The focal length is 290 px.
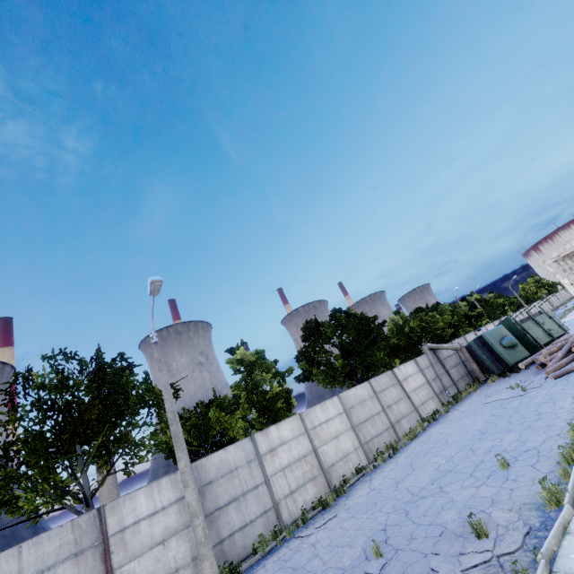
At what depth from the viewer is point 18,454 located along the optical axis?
13492mm

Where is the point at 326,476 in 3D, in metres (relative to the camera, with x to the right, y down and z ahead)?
(1.85, 9.01, 13.62)

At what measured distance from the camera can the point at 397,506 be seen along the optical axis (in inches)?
360

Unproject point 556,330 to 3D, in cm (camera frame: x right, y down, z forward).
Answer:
(2239, 361, 2384)

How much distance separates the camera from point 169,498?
10.4 meters

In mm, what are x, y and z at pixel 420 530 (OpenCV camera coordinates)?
(3395, 6208, 7316)

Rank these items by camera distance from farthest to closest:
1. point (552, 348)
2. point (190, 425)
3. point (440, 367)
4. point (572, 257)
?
point (572, 257) → point (440, 367) → point (552, 348) → point (190, 425)

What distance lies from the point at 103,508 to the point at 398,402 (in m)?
16.3

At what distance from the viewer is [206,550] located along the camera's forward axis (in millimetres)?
9039

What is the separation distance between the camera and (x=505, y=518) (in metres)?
6.28

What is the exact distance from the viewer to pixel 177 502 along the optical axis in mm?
10484

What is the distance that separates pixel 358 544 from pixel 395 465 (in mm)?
5963

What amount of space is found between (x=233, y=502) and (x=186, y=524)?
181cm

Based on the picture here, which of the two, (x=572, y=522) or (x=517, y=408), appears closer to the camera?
(x=572, y=522)

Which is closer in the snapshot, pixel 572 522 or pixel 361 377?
pixel 572 522

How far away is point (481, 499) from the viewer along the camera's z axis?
7.43m

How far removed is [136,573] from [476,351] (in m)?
24.3

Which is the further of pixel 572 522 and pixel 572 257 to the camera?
pixel 572 257

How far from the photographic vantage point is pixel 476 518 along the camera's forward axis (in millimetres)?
6562

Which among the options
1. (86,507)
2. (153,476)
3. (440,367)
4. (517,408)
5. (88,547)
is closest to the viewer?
(88,547)

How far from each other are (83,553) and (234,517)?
4.84 meters

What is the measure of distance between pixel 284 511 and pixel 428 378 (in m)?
14.5

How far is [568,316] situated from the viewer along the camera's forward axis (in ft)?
144
